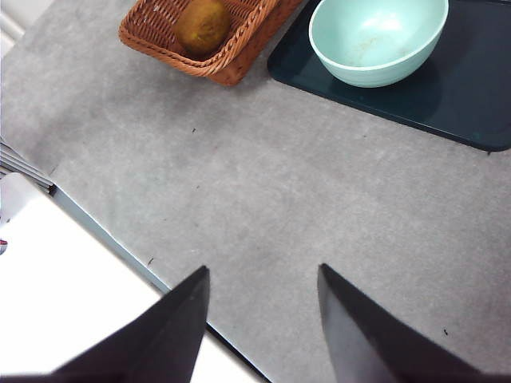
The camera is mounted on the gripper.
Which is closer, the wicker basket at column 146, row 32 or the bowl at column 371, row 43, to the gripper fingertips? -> the bowl
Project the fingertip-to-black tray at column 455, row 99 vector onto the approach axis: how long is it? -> roughly 0.227m
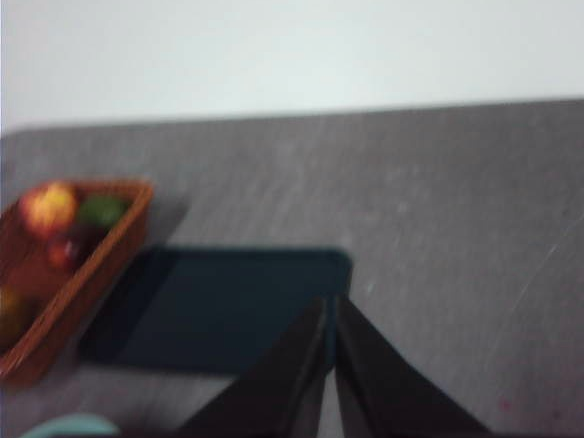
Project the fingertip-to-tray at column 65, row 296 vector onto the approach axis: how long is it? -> roughly 0.275m
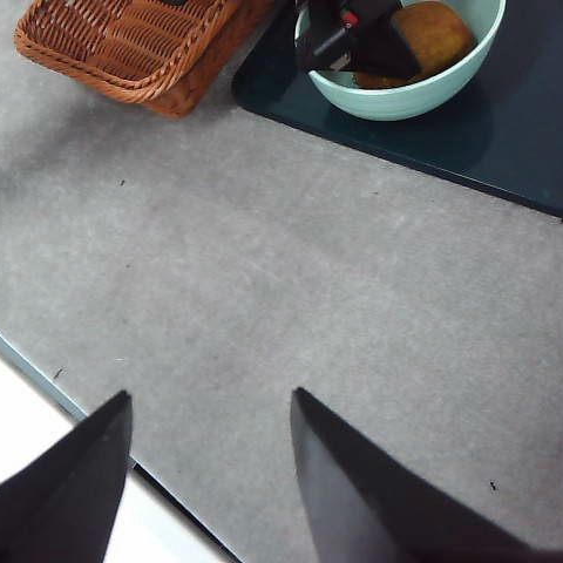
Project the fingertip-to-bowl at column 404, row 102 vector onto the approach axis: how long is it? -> roughly 0.217m
